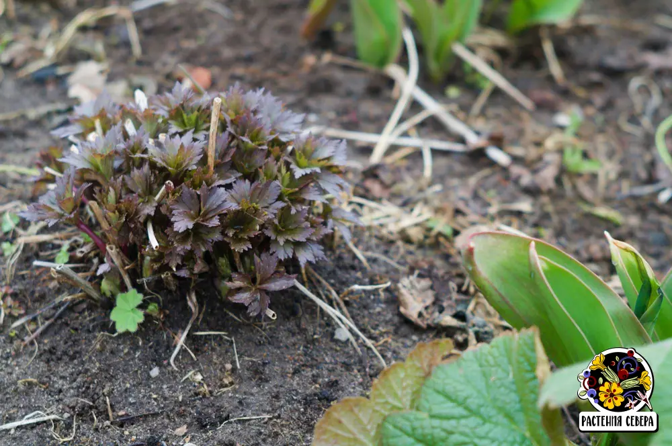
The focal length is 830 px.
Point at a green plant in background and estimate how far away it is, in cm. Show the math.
Pixel: (577, 151)
Edges: (570, 115), (583, 172)
Apparent size = √((583 − 570)² + (172 − 115)²) = 58 px
Actual size ≈ 4.8 cm
Distance = focal length × actual size / apparent size = 830 × 4.8 / 58 = 68.7 cm
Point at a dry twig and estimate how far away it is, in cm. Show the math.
Pixel: (402, 99)
Edges: (378, 162), (412, 31)
Apparent size = √((412 − 378)² + (162 − 31)²) = 135 px
Actual size ≈ 11.3 cm
Distance = focal length × actual size / apparent size = 830 × 11.3 / 135 = 69.5 cm
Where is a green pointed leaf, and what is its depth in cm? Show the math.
Pixel: (550, 296)
Edges: (468, 245), (638, 344)
Apparent size = √((638 − 468)² + (344 − 245)²) = 197 px
Actual size ≈ 9.8 cm
Distance = focal length × actual size / apparent size = 830 × 9.8 / 197 = 41.3 cm
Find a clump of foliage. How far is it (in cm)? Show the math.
Pixel: (197, 191)
Edges: (44, 180), (355, 217)
Apparent size = √((355 − 44)² + (217 − 180)²) = 313 px
Actual size ≈ 17.3 cm
Distance = focal length × actual size / apparent size = 830 × 17.3 / 313 = 45.9 cm
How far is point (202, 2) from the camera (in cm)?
75.9
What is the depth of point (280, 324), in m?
0.486
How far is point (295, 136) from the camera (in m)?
0.475
